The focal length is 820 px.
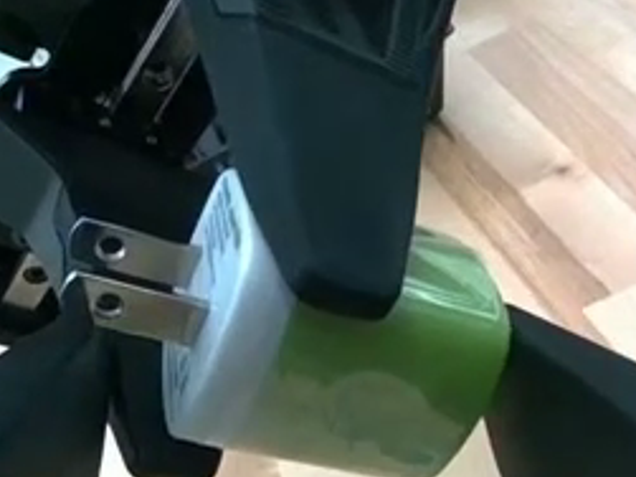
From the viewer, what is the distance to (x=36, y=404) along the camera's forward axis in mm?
74

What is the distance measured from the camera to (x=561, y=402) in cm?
8.9

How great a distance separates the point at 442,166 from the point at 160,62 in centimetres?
27.6

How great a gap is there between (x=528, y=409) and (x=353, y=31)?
50mm

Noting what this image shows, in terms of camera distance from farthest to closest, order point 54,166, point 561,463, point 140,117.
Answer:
1. point 140,117
2. point 54,166
3. point 561,463

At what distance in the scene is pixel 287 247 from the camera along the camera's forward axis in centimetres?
8.3

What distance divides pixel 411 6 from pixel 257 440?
0.201 feet

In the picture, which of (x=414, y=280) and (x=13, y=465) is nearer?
(x=13, y=465)

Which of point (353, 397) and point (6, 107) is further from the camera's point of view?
point (6, 107)

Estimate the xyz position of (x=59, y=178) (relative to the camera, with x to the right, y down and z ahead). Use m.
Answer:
(-0.042, -0.010, 0.129)

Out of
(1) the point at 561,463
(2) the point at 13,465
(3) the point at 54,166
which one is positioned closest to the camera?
(2) the point at 13,465

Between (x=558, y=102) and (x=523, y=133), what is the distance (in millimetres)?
25

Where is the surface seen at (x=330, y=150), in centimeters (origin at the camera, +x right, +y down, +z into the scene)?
(0.1, -1.0, 8.9)

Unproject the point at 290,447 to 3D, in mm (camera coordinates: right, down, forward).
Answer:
(-3, 24, 95)

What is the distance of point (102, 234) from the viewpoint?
0.102m

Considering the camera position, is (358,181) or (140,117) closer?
(358,181)

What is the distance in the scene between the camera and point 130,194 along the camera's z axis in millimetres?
136

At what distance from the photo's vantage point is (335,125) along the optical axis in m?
0.092

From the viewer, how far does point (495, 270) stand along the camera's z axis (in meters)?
0.355

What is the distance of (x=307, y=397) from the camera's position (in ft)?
0.298

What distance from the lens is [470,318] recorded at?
96 mm
